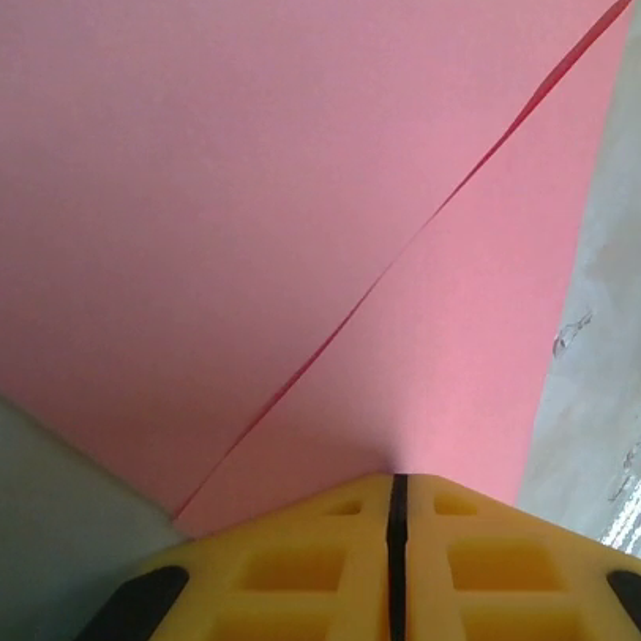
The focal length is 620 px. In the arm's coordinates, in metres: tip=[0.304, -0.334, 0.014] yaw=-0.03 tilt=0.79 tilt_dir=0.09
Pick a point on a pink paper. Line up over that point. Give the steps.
Pink paper: pixel (427, 384)
Going straight down, the gripper lands at: (388, 499)
Gap right in the image: about 0.007 m
Gap up in the image: about 0.017 m
Image right, in the arm's axes = (cos(yaw), sin(yaw)) = (cos(-0.03), sin(-0.03)) = (1.000, -0.030)
Image up, in the arm's axes = (-sin(yaw), cos(yaw)) = (0.030, 1.000)
Move = gap right * image right + gap up * image up = 0.007 * (1.000, -0.030) + 0.017 * (0.030, 1.000) = (0.008, 0.017) m
Target = tip + move = (0.304, -0.334) + (0.008, 0.017) = (0.312, -0.317) m
Length of the move = sqrt(0.008^2 + 0.017^2) = 0.019 m
Lined up to begin with (within 0.02 m)? 0.019 < 0.02, so yes
